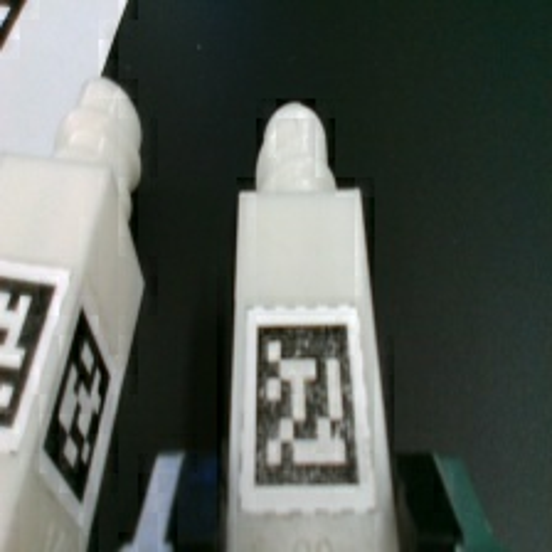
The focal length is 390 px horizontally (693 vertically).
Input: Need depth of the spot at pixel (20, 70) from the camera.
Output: It's roughly 15.2 centimetres from the lens.
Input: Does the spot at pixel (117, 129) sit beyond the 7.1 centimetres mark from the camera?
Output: Yes.
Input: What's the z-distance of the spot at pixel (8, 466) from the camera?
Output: Somewhere near 7.2 centimetres.
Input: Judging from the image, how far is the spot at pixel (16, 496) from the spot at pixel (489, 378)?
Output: It comes to 11.4 centimetres.
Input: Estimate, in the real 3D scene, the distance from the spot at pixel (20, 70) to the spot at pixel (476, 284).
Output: Somewhere around 17.2 centimetres.
